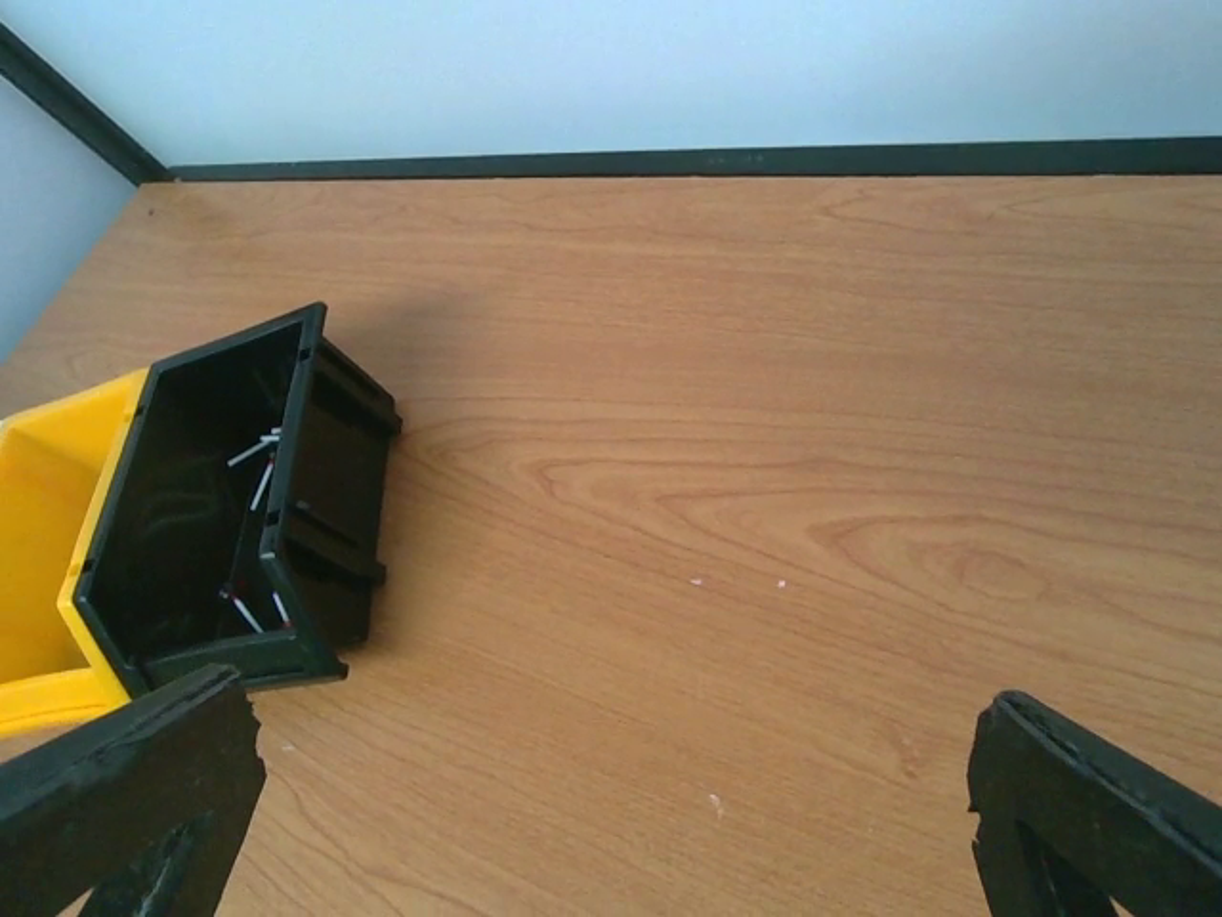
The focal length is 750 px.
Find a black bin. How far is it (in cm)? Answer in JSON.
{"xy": [235, 535], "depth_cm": 41.2}
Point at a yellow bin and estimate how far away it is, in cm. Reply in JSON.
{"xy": [62, 447], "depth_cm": 44.6}
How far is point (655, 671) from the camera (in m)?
0.301
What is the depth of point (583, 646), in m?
0.319
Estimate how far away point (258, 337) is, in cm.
39.1
